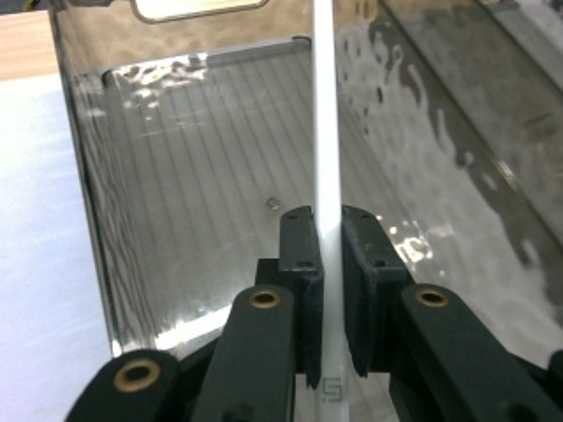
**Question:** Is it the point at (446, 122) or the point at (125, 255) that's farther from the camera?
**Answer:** point at (446, 122)

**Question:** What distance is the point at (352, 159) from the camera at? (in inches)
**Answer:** 9.3

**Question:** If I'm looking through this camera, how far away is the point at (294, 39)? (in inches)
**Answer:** 11.0

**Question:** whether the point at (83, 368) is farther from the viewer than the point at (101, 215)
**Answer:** Yep.

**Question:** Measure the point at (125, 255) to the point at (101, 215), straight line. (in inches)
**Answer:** 1.2

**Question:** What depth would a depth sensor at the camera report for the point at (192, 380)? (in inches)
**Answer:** 2.5

